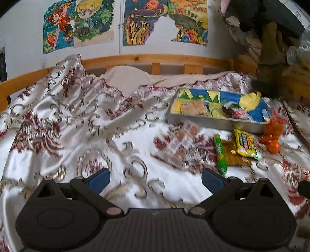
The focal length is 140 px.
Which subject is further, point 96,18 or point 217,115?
point 96,18

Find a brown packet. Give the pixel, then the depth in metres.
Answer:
[235,158], 0.268 metres

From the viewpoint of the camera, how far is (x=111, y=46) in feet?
2.30

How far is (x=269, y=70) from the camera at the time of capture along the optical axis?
40.8 centimetres

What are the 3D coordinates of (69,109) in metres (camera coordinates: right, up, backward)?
(-0.308, 0.091, -0.439)

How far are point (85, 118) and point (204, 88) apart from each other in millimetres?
539

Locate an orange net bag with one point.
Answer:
(273,129)

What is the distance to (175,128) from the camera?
37.0 centimetres

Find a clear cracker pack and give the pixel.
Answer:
(182, 141)

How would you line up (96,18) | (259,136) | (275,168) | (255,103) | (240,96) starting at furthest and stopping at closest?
(96,18) > (240,96) > (255,103) > (259,136) > (275,168)

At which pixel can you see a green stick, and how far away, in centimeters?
[219, 152], 27.6 centimeters

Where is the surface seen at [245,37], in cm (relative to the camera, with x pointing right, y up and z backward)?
(47.6, 51.4, -51.6)

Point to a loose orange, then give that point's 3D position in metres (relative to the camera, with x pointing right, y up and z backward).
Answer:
(273, 146), at (0.290, -0.028, -0.267)

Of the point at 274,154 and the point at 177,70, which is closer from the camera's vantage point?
the point at 274,154

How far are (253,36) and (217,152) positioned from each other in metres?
0.66

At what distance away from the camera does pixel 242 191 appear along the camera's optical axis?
0.251 ft

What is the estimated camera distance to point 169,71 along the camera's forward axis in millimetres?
773

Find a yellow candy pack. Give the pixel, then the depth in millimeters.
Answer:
(245, 143), 291 millimeters

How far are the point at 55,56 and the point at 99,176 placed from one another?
971mm

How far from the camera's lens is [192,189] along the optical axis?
21.3cm

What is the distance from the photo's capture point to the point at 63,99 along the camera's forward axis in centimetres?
43.0

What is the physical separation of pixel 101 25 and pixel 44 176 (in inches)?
33.44

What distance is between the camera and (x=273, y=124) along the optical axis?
11.13 inches
